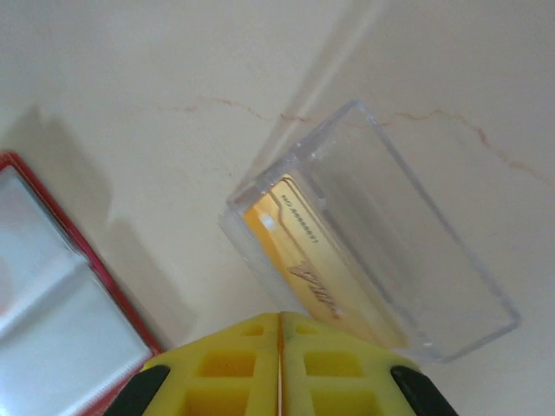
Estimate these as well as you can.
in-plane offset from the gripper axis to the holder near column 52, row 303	Left: 13 cm, then down: 6 cm
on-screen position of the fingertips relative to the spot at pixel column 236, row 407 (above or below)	Above
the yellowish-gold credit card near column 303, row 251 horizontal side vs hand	Right
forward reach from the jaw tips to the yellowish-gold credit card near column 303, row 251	6 cm
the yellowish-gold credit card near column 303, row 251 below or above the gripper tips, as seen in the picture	Above
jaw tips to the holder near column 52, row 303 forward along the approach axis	8 cm
